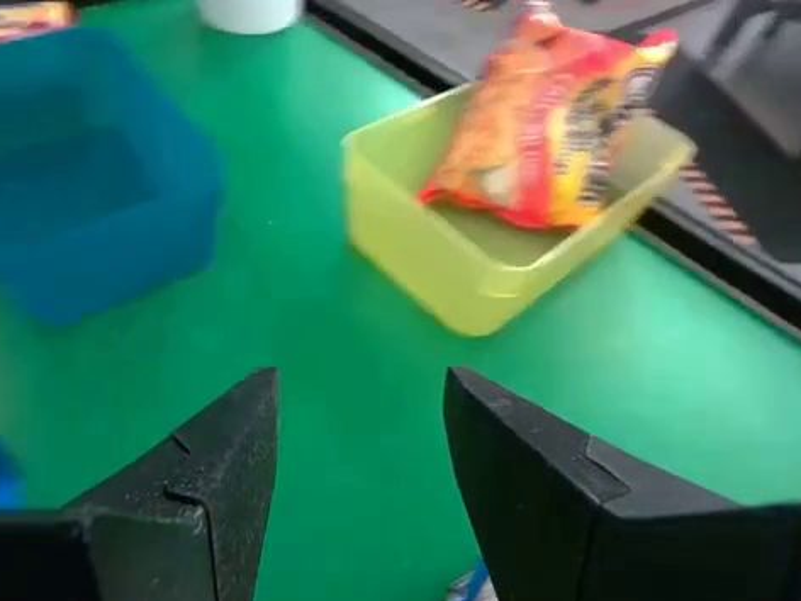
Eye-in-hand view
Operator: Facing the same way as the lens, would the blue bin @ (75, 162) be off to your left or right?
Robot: Left.
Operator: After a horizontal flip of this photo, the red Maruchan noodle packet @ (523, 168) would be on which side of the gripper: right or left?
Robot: Left.
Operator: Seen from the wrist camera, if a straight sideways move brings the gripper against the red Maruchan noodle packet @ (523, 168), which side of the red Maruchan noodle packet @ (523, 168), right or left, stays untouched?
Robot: Right.
